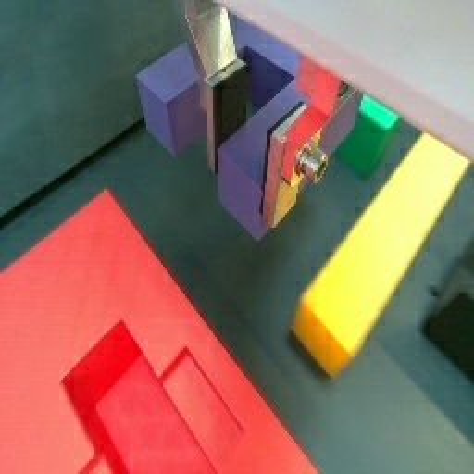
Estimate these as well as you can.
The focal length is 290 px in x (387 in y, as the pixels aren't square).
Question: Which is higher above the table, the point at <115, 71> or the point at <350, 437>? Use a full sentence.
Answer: Of the point at <115, 71> and the point at <350, 437>, the point at <115, 71> is higher.

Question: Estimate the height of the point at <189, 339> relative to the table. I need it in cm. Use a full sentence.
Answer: The point at <189, 339> is 5.4 cm above the table.

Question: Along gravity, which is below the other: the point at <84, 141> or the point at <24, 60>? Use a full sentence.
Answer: Of the point at <84, 141> and the point at <24, 60>, the point at <84, 141> is lower.

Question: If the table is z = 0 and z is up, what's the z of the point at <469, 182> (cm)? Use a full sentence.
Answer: The point at <469, 182> is 0.0 cm above the table.

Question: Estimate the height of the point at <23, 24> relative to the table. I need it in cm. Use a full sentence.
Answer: Measured up from the table, the point at <23, 24> is at 7.5 cm.

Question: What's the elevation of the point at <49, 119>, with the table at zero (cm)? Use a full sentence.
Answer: Measured up from the table, the point at <49, 119> is at 3.4 cm.

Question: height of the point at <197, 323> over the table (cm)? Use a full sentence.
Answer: Relative to the table, the height of the point at <197, 323> is 5.4 cm.

